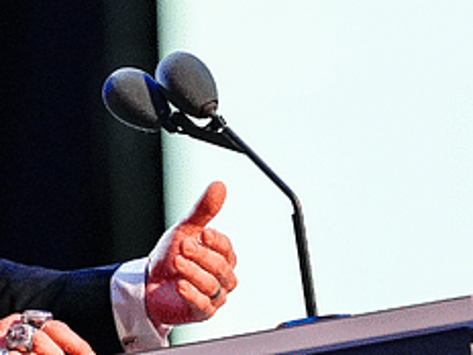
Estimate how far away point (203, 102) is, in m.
5.78
